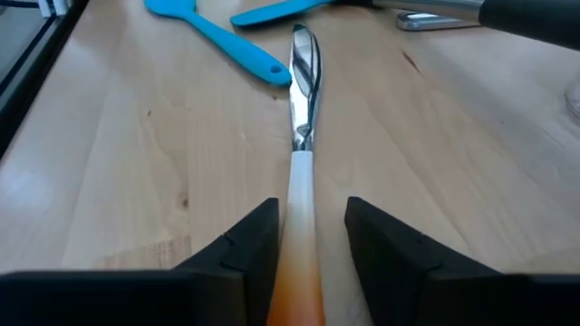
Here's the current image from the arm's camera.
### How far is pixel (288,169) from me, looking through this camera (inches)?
4.5 in

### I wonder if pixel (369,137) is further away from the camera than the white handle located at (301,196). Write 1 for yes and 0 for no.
1

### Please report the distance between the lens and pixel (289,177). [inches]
4.3 in

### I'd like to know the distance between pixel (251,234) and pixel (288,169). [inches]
1.7 in

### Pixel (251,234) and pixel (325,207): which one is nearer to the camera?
Pixel (251,234)

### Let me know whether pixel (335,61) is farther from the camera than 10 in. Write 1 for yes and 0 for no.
0

